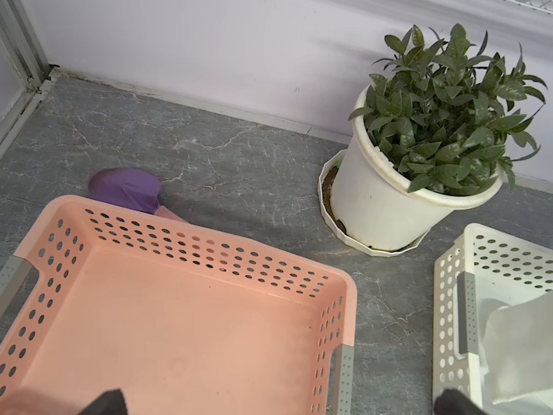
In the camera view, which way is the pink basket at 167,310 from the potted plant at 435,118: left or right?
=> left
Is the plant pot at 384,216 beyond a 28 inches straight-line reach from the fingertips of the gripper?
=> nope
Would the gripper's fingertips pass the pink basket at 167,310 on a forward move of 3.4 inches?
=> nope
Direction in the image for moving the potted plant at 435,118 to the plant pot at 384,216? Answer up or down.
=> down
